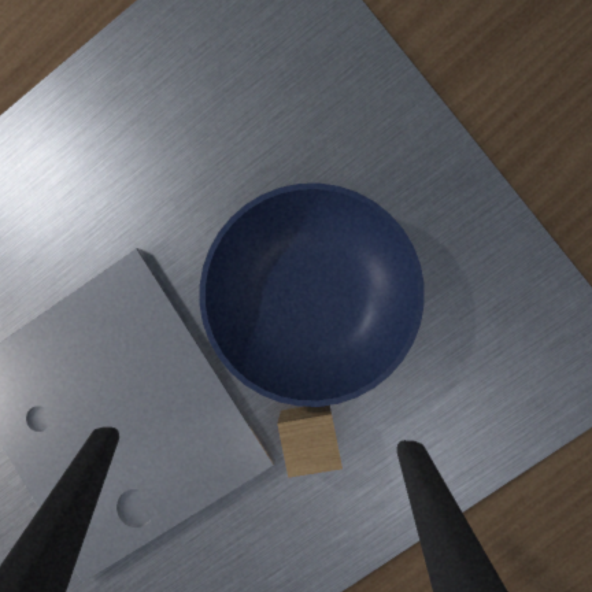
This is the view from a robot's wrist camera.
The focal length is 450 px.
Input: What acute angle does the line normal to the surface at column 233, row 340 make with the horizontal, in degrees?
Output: 35
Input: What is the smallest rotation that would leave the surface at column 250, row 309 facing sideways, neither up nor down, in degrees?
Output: 62
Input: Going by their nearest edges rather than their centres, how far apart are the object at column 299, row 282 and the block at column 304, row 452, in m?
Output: 0.006
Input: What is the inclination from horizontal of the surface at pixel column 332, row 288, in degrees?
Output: 0
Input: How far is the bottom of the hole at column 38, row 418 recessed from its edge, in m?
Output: 0.003
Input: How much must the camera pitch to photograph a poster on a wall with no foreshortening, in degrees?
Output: 88
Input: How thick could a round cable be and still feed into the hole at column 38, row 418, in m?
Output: 0.015
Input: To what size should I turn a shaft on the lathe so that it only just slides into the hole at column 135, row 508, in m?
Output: 0.022
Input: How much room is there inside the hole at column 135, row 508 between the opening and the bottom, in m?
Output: 0.003
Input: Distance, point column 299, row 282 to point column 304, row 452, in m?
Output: 0.088
